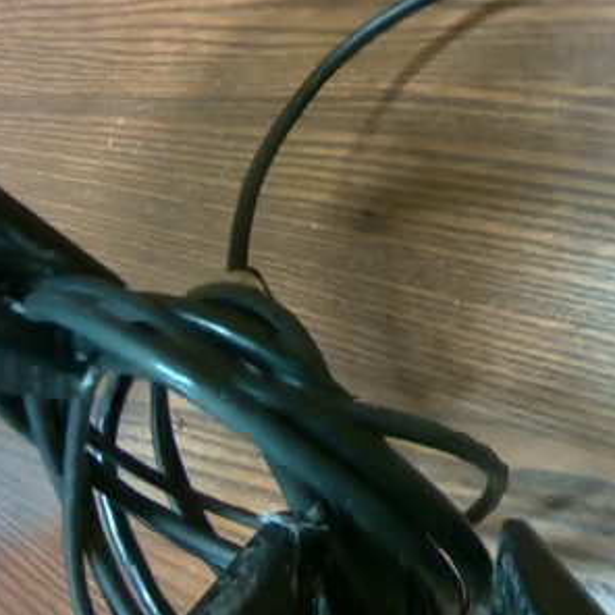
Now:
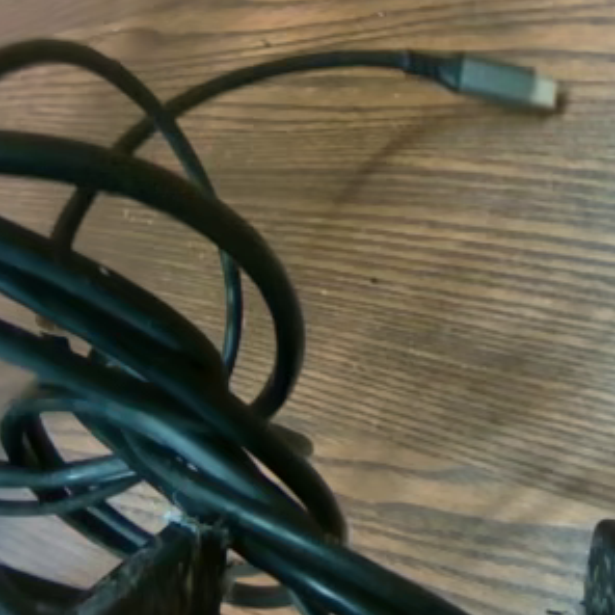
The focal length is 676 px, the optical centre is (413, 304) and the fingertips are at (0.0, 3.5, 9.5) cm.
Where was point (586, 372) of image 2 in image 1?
[586, 311]
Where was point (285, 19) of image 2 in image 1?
out of view
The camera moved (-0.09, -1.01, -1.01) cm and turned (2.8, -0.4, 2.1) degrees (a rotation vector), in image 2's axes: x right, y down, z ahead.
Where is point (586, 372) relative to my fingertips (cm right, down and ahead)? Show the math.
Match in image 1: (586, 311)
Lens distortion: small
With the camera's turn undone = (586, 311) rotated by (-2.8, 0.4, -2.1) degrees = (592, 338)
Disparity in y = 338 - 372 = -34 px
Pixels from centre = 338 - 304 = 34 px
Depth = (focal length * move down - pixels from centre * move ahead) / disparity = (676 * (-1.01) - 34 * (-1.01)) / (-34) = (-682.76 - (-34.34)) / (-34) = -648.42 / (-34) = 19.1 cm
Right of the camera = (x - centre x) * depth / focal length = (586 - 413) * 19.1 / 676 = 4.9 cm
Down from the camera = (y - centre y) * depth / focal length = (372 - 304) * 19.1 / 676 = 1.9 cm
Offset = (right, down, depth) - fingertips = (4.9, 1.9, 19.1) - (0.0, 3.5, 9.5) = (4.9, -1.6, 9.6) cm
Would closing now pinch that exact spot? no
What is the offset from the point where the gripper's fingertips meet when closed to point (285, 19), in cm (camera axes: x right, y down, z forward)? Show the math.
Match in image 1: out of view, so can't triangulate
Depth ≈ 26.4 cm
Right of the camera = (x - centre x) * depth / focal length = (285 - 413) * 26.4 / 676 = -5.0 cm
Down from the camera = (y - centre y) * depth / focal length = (19 - 304) * 26.4 / 676 = -11.1 cm
Offset = (right, down, depth) - fingertips = (-5.0, -11.1, 26.4) - (0.0, 3.5, 9.5) = (-5.0, -14.6, 16.9) cm
Would closing now pinch that exact spot? no
